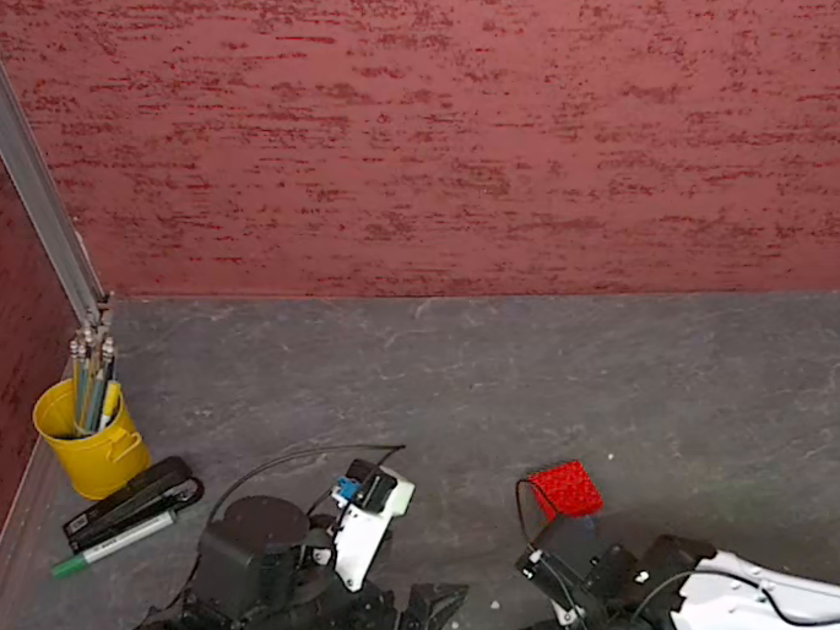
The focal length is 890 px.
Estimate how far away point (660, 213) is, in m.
1.145
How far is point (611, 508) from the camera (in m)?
1.028
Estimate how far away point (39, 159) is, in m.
1.081
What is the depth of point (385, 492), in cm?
66.3
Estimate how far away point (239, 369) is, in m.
1.160
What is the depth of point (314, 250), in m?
1.197
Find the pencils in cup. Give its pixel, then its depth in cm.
(96, 386), 95.6 cm
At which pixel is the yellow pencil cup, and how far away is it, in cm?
(98, 463), 98.2 cm
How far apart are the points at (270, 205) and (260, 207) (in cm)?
1.3
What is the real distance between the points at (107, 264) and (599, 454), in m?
0.716
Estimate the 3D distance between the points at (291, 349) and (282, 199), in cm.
19.8
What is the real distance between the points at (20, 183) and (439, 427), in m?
0.592
